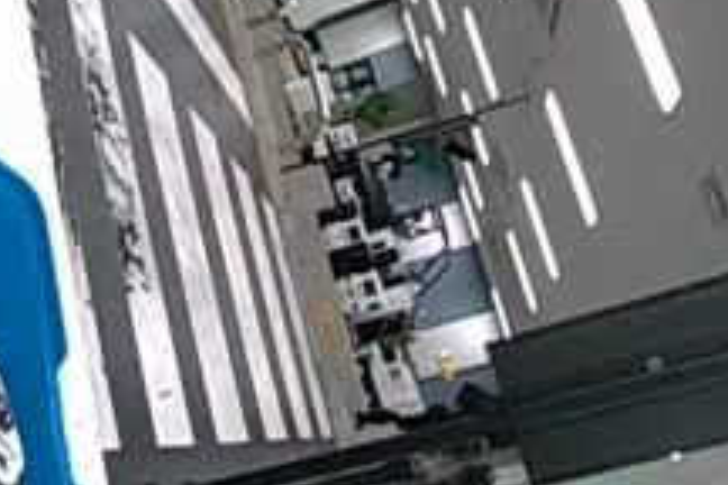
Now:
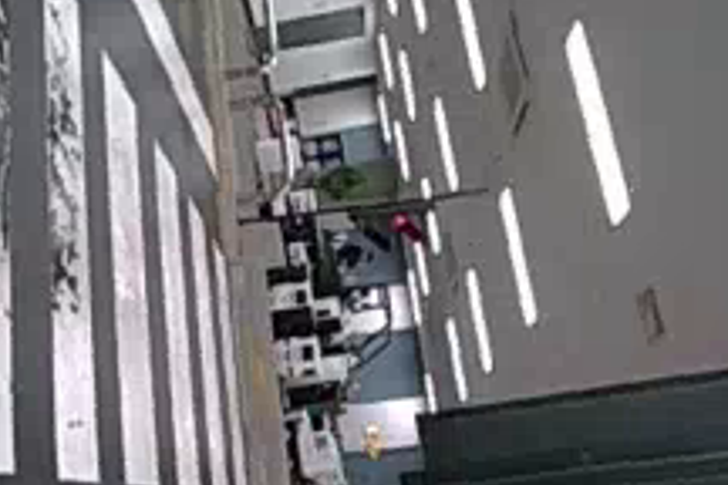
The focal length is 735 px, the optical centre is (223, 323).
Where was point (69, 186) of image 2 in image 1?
[121, 172]
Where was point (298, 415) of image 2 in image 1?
[368, 350]
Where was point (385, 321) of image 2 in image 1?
[443, 243]
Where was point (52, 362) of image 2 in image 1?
[135, 341]
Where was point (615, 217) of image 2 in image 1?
[666, 104]
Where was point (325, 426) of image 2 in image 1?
[397, 357]
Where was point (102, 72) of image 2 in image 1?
[131, 52]
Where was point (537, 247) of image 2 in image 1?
[589, 146]
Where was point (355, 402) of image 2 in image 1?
[424, 328]
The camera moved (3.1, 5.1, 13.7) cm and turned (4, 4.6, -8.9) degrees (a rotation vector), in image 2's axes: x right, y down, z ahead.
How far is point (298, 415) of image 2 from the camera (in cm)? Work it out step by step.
In image 1: (368, 350)
Lens distortion: small
Corrected for the turn = (368, 350) rotated by (-4, -4.6, 8.9) degrees = (299, 418)
Shift in y = 418 - 415 = 3 px, too small to triangulate
Depth by eye ≈ 940.3 cm
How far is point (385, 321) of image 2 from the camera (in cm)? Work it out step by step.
In image 1: (443, 243)
Lens distortion: small
Corrected for the turn = (443, 243) rotated by (-4, -4.6, 8.9) degrees = (385, 325)
Shift in y = 325 - 321 = 4 px, too small to triangulate
Depth by eye ≈ 991.3 cm
